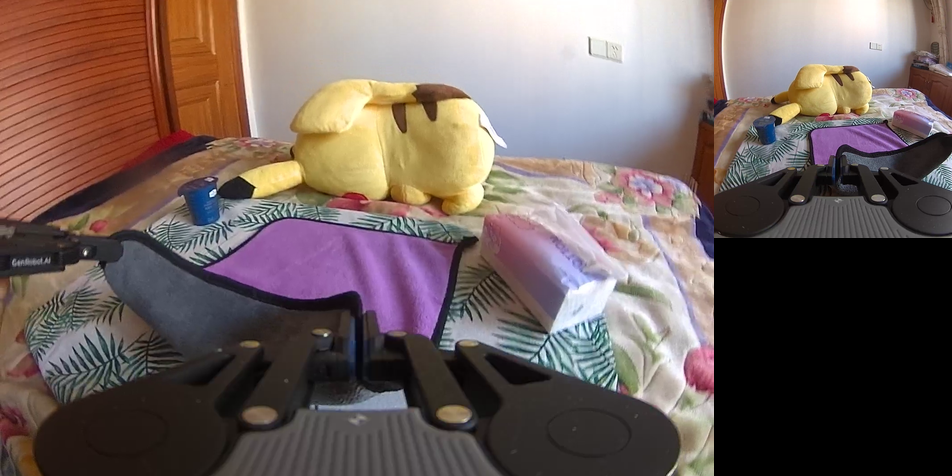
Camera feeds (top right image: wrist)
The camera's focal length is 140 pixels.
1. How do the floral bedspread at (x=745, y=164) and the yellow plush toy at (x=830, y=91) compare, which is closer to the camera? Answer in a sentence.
Of the floral bedspread at (x=745, y=164) and the yellow plush toy at (x=830, y=91), the camera is closer to the floral bedspread.
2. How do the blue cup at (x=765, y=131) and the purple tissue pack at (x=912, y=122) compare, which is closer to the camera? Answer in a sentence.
Of the blue cup at (x=765, y=131) and the purple tissue pack at (x=912, y=122), the camera is closer to the blue cup.
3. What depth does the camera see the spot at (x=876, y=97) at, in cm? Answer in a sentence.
From where the picture was taken, the spot at (x=876, y=97) is about 83.2 centimetres away.
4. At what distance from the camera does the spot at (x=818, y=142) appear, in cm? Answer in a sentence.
The spot at (x=818, y=142) has a depth from the camera of 37.3 centimetres.
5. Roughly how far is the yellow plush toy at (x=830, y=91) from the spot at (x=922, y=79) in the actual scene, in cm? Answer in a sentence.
The 3D distance between the yellow plush toy at (x=830, y=91) and the spot at (x=922, y=79) comes to 150.4 centimetres.
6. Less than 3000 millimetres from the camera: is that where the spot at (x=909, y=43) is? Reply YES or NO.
YES
